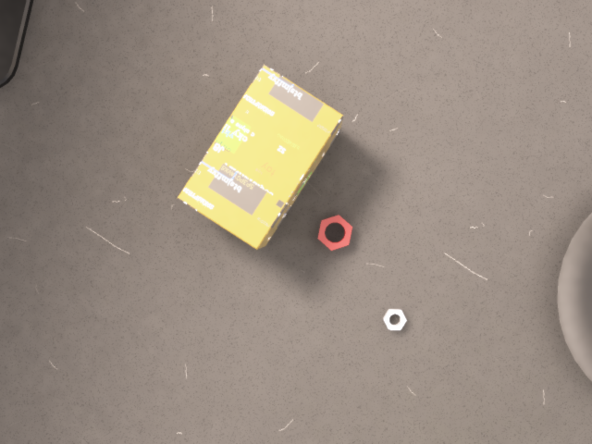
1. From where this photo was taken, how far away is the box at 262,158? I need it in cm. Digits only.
51.4
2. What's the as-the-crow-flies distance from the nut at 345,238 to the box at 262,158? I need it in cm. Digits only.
10.9
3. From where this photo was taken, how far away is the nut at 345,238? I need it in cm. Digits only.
58.0
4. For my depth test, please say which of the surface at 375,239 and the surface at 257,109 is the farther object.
surface at 375,239
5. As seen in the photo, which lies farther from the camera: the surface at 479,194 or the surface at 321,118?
surface at 479,194
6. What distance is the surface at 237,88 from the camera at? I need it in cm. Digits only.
59.7
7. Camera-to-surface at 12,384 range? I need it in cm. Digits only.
60.3
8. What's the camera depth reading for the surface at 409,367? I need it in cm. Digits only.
59.1
